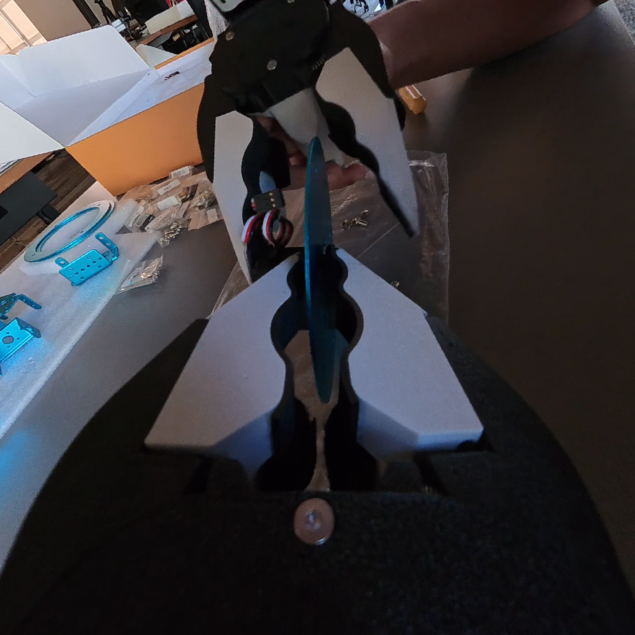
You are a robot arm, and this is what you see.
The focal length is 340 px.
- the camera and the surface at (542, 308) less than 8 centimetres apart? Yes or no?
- no
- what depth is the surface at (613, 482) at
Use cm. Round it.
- 13 centimetres
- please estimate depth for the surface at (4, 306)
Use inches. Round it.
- 14 inches
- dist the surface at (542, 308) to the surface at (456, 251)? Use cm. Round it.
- 6 centimetres
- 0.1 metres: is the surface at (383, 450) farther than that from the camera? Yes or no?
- no
